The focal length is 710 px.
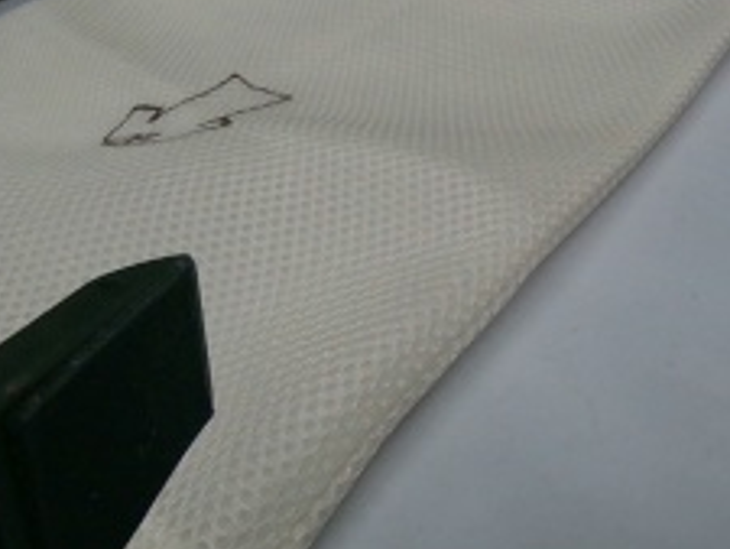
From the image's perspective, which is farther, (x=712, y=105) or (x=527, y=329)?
(x=712, y=105)

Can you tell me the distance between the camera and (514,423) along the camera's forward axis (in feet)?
0.56

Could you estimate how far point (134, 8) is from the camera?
368 millimetres

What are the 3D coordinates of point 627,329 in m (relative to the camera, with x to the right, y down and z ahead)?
(0.071, 0.015, 0.183)

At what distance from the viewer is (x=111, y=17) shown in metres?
0.36

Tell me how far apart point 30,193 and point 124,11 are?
148mm

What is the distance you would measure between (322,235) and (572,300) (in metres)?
0.08

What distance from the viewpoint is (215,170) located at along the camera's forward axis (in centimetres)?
25.3

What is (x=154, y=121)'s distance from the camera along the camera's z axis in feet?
0.94

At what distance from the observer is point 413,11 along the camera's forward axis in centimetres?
31.8

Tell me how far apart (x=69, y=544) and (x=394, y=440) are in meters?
0.11

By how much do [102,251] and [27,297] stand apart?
0.02m

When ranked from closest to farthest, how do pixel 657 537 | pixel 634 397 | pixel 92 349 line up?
1. pixel 92 349
2. pixel 657 537
3. pixel 634 397

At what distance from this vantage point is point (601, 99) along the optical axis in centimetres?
25.2

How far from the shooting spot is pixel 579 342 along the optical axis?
18.3 cm

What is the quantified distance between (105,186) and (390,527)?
0.518 feet

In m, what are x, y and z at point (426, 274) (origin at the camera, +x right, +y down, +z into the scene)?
(0.019, 0.000, 0.207)

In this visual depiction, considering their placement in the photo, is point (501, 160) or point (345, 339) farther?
point (501, 160)

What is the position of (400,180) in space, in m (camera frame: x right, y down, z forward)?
(0.013, -0.031, 0.237)

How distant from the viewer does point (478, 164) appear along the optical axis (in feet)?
0.78

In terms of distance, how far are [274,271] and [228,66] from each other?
12.7 cm

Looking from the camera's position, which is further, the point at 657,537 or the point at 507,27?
the point at 507,27

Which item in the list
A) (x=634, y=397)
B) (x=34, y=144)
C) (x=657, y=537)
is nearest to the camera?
(x=657, y=537)
